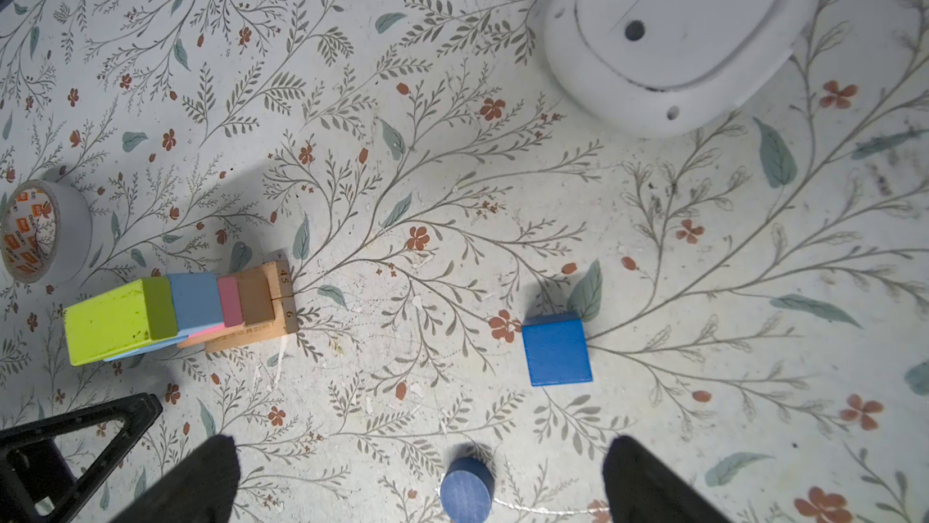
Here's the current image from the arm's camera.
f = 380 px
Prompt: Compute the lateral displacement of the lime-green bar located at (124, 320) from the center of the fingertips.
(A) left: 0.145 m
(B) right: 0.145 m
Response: A

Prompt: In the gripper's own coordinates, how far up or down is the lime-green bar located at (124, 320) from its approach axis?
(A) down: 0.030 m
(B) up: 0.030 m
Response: A

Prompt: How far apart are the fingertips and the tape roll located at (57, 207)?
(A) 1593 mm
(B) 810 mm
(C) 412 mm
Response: C

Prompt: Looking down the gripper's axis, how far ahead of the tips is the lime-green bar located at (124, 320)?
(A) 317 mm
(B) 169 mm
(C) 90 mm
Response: C

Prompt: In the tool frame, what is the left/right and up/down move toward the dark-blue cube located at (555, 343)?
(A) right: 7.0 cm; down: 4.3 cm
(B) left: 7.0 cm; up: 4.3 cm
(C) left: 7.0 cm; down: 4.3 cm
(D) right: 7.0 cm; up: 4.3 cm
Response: A

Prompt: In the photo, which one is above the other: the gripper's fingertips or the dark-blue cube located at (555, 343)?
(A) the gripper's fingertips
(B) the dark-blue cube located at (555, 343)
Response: B

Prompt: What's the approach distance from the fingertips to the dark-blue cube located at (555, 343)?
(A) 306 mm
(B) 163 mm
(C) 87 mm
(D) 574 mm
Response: C

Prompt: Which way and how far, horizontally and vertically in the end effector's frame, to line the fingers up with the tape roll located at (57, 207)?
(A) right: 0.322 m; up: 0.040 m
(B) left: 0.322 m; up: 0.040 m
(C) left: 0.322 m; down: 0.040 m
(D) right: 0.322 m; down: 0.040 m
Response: C

